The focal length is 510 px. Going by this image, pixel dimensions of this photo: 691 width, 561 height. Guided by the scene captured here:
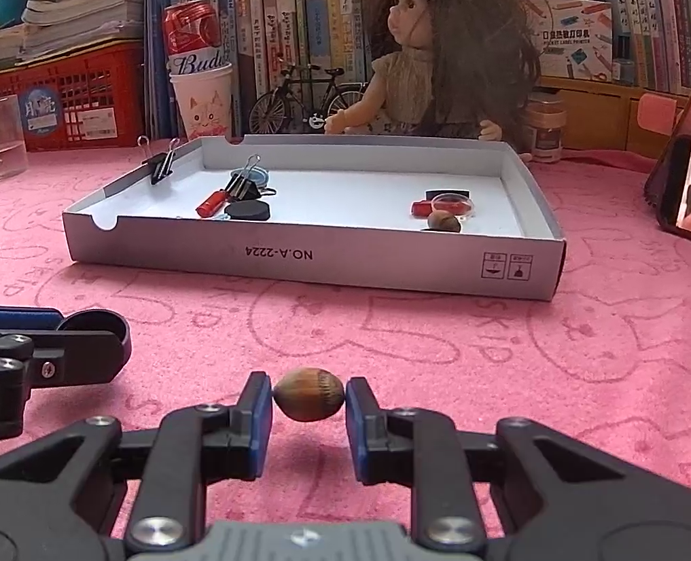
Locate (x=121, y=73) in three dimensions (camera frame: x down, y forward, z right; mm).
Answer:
(-279, 594, -299)

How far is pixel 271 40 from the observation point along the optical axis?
0.602 metres

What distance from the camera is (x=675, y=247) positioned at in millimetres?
323

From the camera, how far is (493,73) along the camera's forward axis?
43.2 cm

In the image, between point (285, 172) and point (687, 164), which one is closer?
point (687, 164)

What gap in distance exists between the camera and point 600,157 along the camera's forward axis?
0.520m

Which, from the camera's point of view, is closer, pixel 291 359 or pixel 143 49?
pixel 291 359

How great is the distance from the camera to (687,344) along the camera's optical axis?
8.49 inches

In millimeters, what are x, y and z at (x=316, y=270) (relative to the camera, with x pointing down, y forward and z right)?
(-5, 272, -16)

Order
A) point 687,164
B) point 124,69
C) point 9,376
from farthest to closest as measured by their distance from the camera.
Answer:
point 124,69
point 687,164
point 9,376

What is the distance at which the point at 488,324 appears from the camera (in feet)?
0.793

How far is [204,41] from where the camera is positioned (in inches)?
20.66

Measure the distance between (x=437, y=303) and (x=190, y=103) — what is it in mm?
437

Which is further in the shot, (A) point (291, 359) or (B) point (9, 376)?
(A) point (291, 359)

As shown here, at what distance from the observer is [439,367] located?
214 mm

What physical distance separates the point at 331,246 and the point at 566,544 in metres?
0.220

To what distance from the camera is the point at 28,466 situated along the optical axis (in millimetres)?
68

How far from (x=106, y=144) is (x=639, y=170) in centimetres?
69.7

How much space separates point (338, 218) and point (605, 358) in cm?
21.1

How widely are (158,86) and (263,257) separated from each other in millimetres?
478

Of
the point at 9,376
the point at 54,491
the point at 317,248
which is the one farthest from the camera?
the point at 317,248

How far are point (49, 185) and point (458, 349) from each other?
474 millimetres

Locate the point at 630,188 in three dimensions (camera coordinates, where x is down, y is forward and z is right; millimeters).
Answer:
(-90, 450, 290)
